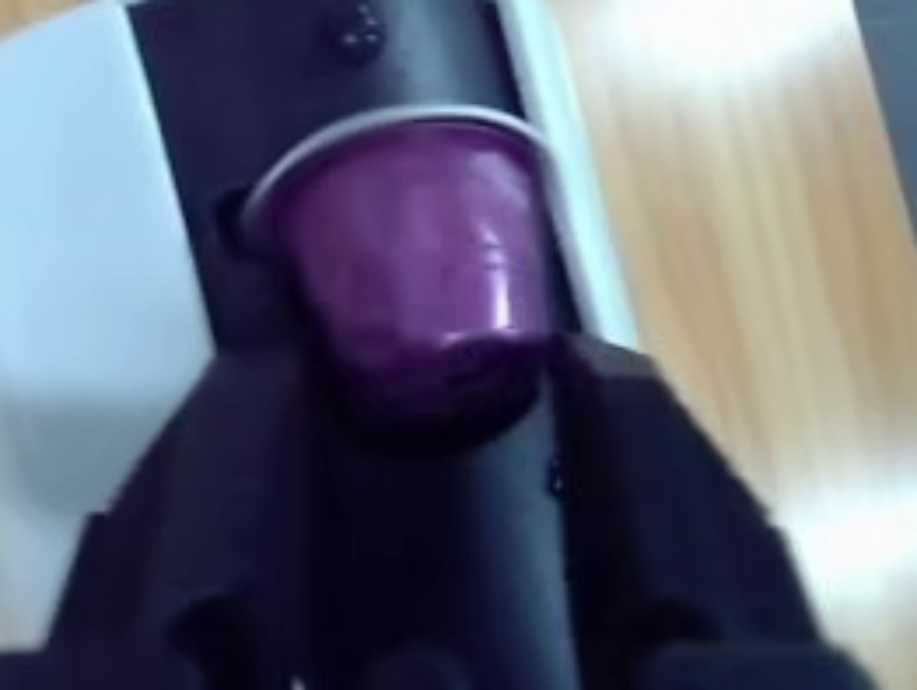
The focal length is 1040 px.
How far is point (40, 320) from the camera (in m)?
0.12
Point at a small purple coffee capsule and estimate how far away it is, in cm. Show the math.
Location: (421, 239)
Edge pixels: (297, 274), (545, 265)
Size in pixels = sqrt((545 - 297)^2 + (274 - 265)^2) = 248 px
Real size ≈ 2.9 cm
Distance = focal length * real size / size in pixels = 1040 * 2.9 / 248 = 12.2 cm
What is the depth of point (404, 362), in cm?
11.0
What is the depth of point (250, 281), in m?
0.12
